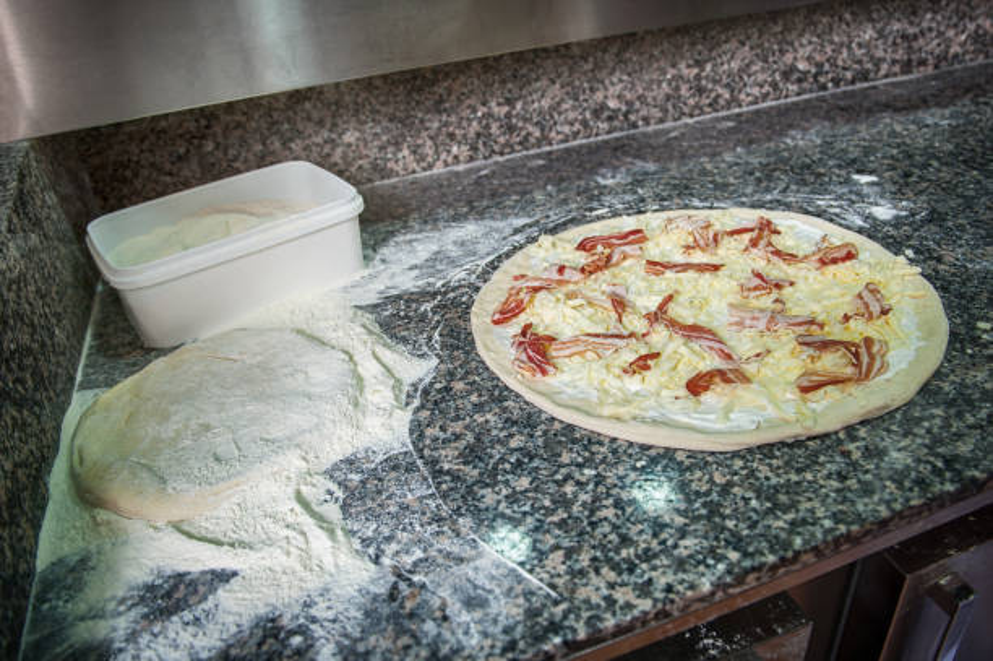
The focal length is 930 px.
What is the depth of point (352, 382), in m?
0.768
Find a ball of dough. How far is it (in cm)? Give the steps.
Location: (208, 421)
Endpoints: (75, 483), (348, 356)
Span in the image = √((348 - 75)² + (483 - 356)²) = 301 px
Actual span ≈ 23.6 cm
Depth = focal length · actual span / span in the image = 930 · 23.6 / 301 = 72.9 cm
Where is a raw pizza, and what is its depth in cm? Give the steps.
Location: (709, 327)
Endpoints: (472, 324), (946, 330)
Span in the image = √((946 - 472)² + (330 - 324)²) = 474 px
Actual span ≈ 40.3 cm
Depth = focal length · actual span / span in the image = 930 · 40.3 / 474 = 79.1 cm
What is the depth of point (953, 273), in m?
0.847
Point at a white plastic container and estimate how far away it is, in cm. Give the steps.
Location: (232, 259)
Endpoints: (116, 288), (359, 210)
Span in the image = √((359 - 116)² + (288 - 210)²) = 255 px
Actual span ≈ 23.2 cm
Depth = focal length · actual span / span in the image = 930 · 23.2 / 255 = 84.6 cm
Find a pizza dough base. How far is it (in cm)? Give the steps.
Location: (740, 439)
Endpoints: (477, 351), (938, 361)
Span in the image = √((938 - 477)² + (361 - 351)²) = 461 px
Actual span ≈ 35.3 cm
Depth = focal length · actual span / span in the image = 930 · 35.3 / 461 = 71.2 cm
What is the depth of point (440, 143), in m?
1.121
